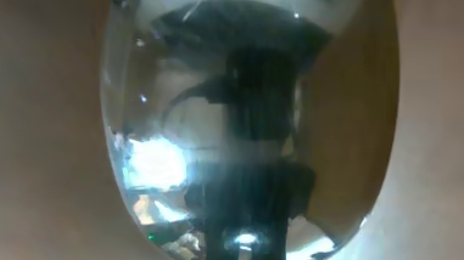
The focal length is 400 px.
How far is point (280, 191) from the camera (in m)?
0.070
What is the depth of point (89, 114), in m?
0.071
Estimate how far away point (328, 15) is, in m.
0.061
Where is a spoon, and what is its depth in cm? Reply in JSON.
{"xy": [251, 72], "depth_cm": 6.2}
